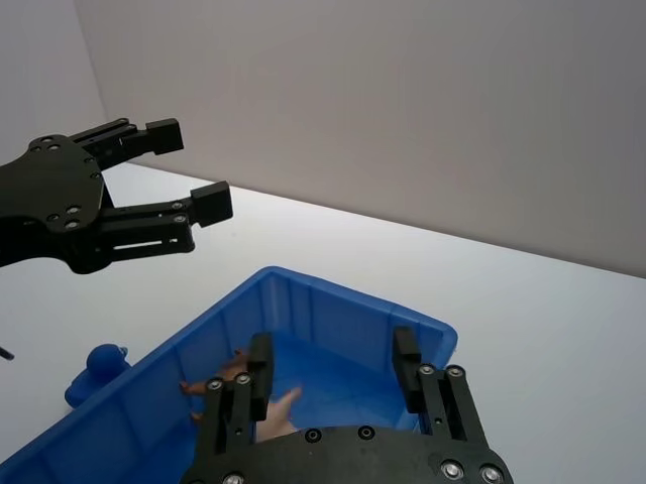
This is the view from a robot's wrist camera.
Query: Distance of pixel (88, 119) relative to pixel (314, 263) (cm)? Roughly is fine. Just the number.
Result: 57
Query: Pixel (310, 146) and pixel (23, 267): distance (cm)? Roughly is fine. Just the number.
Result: 41
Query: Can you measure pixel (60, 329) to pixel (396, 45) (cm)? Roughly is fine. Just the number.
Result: 49
